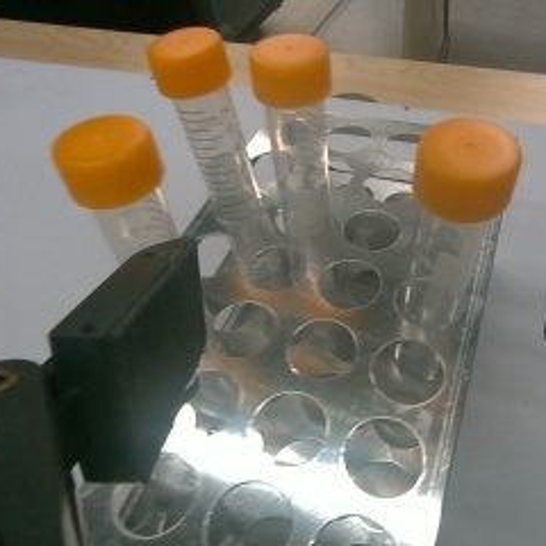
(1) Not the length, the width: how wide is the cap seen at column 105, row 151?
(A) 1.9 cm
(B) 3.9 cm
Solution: A
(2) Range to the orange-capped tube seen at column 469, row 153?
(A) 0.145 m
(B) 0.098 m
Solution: B
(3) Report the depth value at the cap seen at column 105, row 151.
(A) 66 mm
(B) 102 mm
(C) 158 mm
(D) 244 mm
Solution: B
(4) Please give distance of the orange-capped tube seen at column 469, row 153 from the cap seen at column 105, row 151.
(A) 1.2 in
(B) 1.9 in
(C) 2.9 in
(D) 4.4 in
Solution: C
